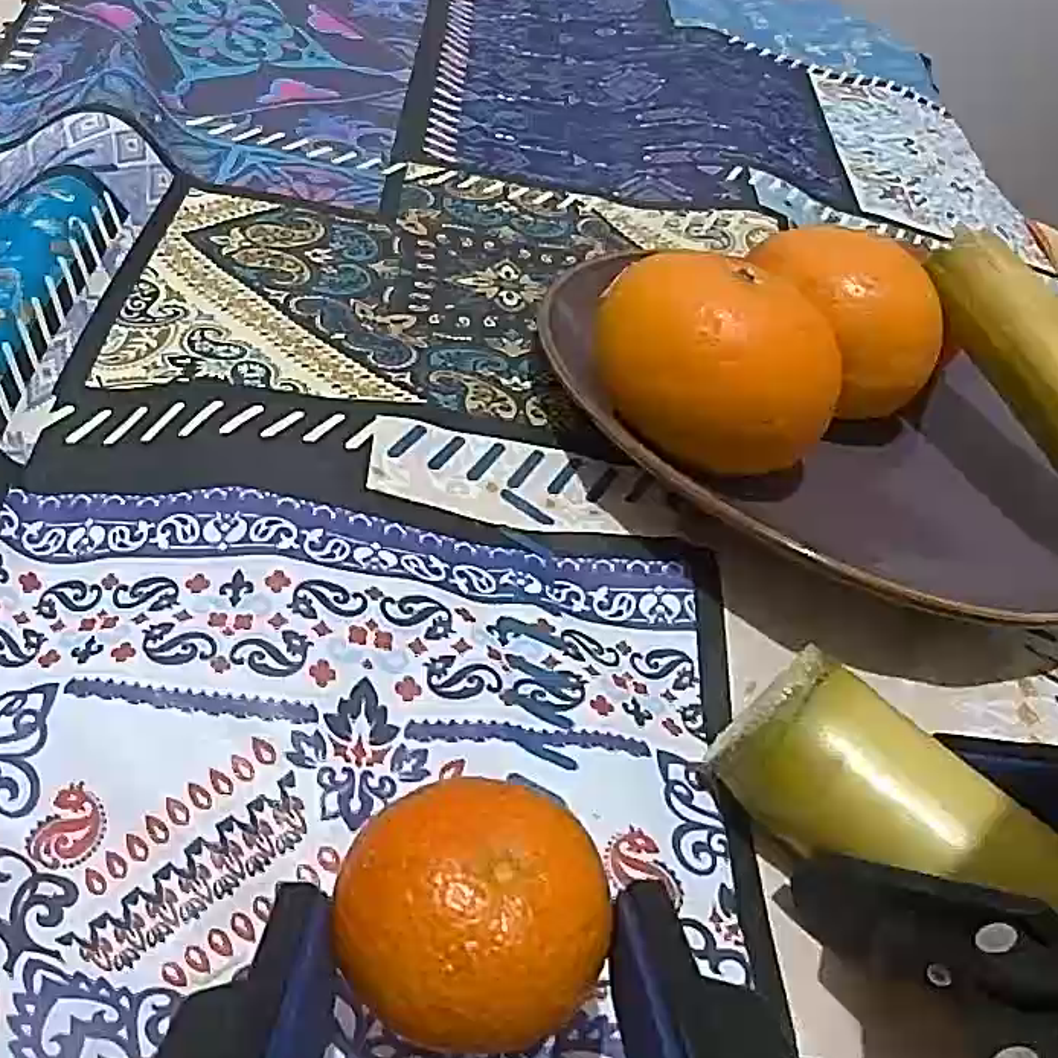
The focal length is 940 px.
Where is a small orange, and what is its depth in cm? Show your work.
Position in the image: (471, 901)
Edges: (333, 914), (610, 914)
Span in pixels = 610 - 333 = 277 px
Actual span ~ 3.3 cm
Depth = focal length * actual span / span in pixels = 940 * 3.3 / 277 = 11.2 cm
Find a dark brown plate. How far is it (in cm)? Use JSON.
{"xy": [936, 509], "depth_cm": 24.6}
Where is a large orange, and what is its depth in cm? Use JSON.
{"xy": [717, 359], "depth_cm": 20.0}
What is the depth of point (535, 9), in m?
0.44
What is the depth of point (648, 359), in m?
0.20
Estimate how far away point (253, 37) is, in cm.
34.8
